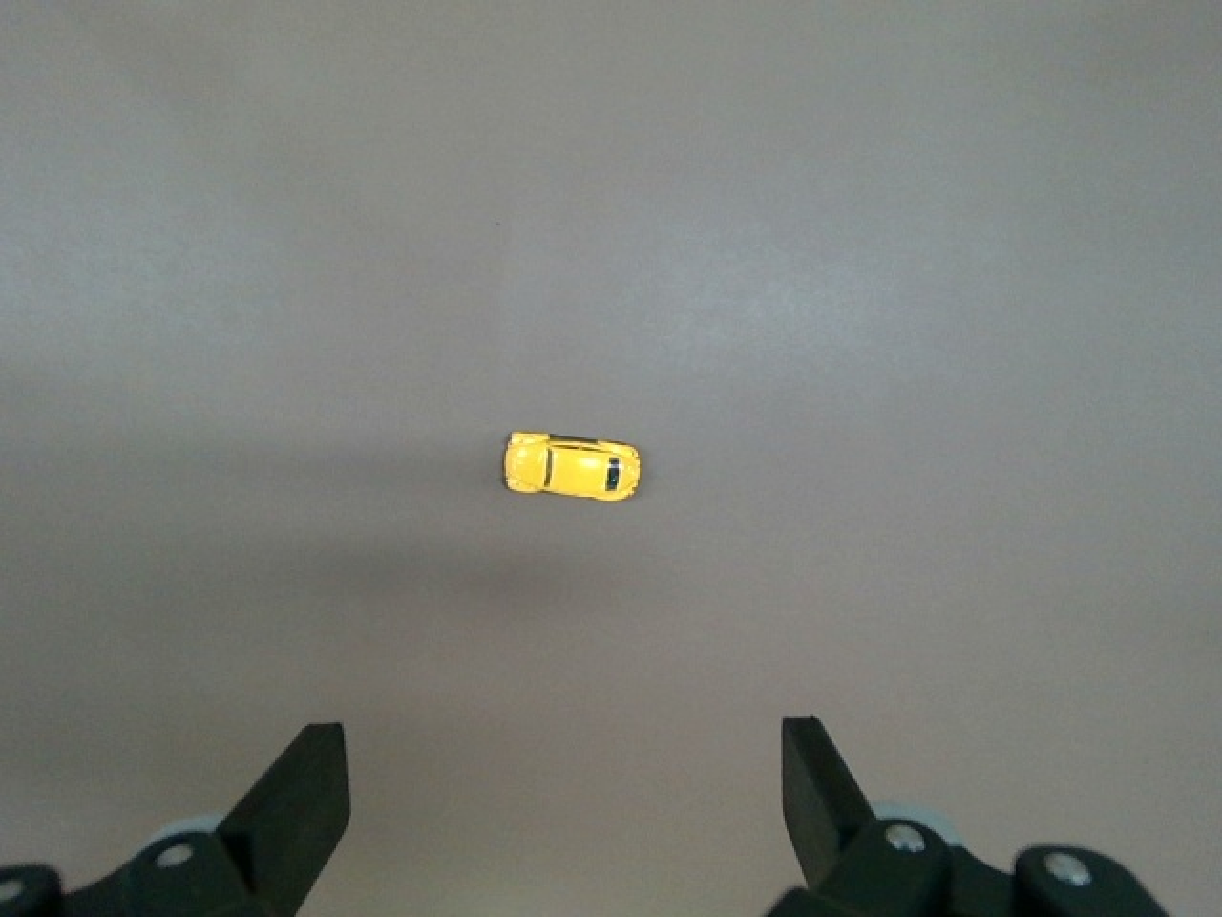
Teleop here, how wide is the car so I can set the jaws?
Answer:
4.5 cm
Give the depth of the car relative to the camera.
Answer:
55.6 cm
